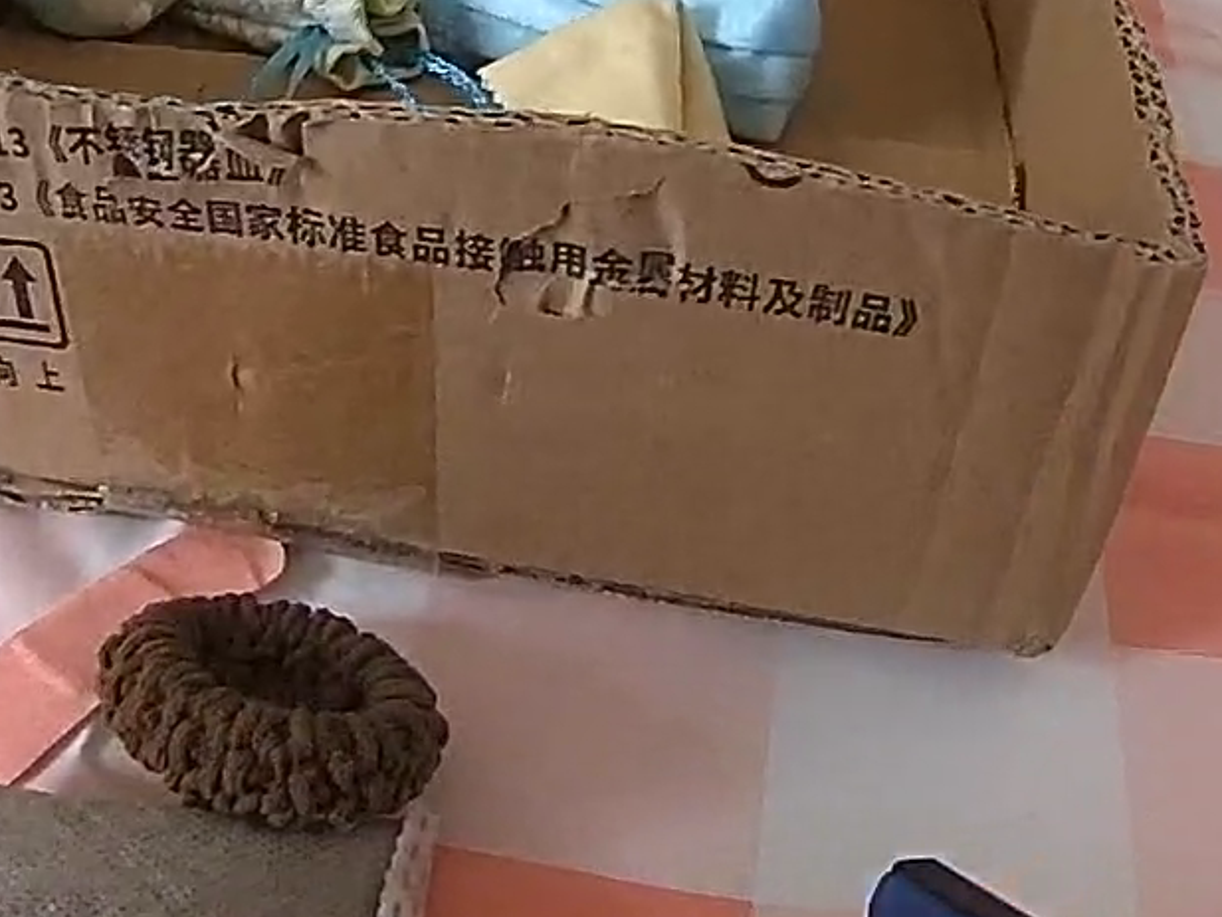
The cardboard box at [850, 371] should sit in the middle of the final image. Trimming is not allowed, only adding canvas: which side, right or left?
1. left
2. right

2. right

Drag the brown knitted hair scrunchie horizontally toward the nearest side edge of the frame. Which of its sides is at the back, left or right?
1. left
2. right

2. right

